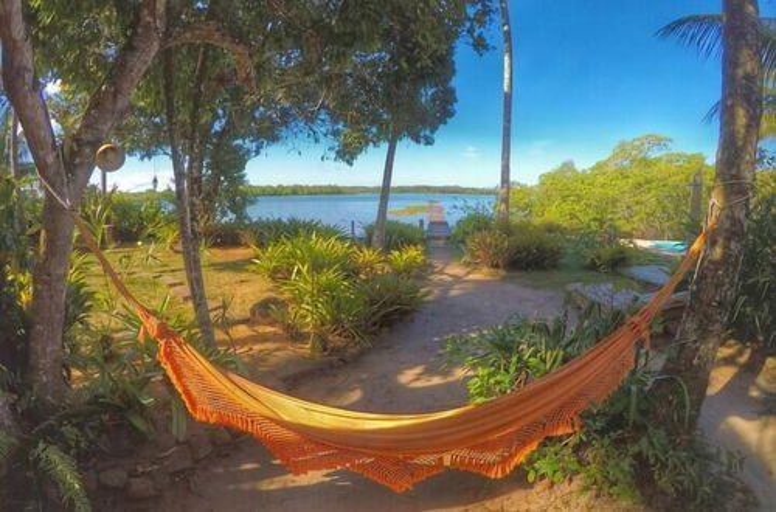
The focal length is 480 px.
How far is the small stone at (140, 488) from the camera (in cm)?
203.3
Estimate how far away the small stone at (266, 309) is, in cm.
420.7
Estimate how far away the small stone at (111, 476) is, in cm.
201.0
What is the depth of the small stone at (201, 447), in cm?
234.7
